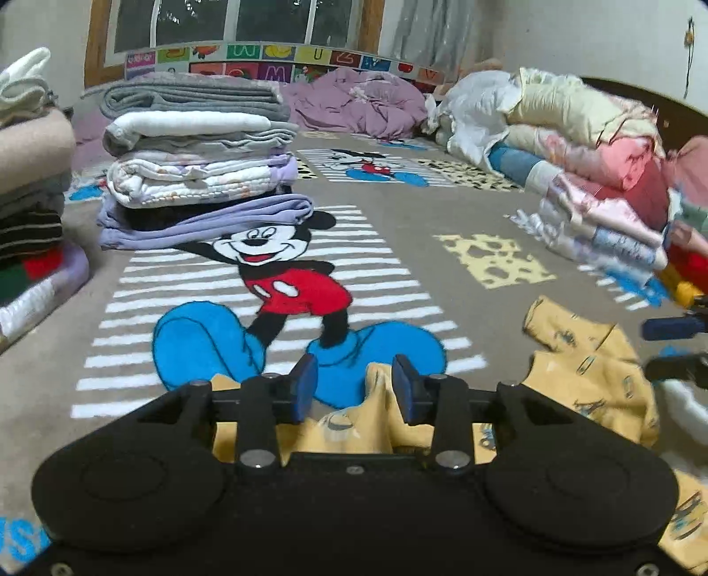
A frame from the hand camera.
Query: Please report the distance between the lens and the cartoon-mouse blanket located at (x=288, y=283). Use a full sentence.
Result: The cartoon-mouse blanket located at (x=288, y=283) is at a depth of 29.5 centimetres.
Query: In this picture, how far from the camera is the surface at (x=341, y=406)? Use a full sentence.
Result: The distance from the camera to the surface at (x=341, y=406) is 19.1 centimetres.
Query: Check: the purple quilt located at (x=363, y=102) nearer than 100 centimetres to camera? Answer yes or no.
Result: No
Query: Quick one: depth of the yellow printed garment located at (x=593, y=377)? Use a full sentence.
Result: The yellow printed garment located at (x=593, y=377) is at a depth of 21.4 centimetres.
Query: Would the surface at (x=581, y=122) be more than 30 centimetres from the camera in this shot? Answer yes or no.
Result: Yes
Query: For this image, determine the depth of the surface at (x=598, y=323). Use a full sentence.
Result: The surface at (x=598, y=323) is at a depth of 31.0 centimetres.
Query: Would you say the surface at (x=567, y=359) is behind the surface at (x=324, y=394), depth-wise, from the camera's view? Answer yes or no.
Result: Yes
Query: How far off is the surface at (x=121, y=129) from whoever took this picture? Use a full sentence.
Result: In camera coordinates, the surface at (x=121, y=129) has a depth of 24.4 centimetres.
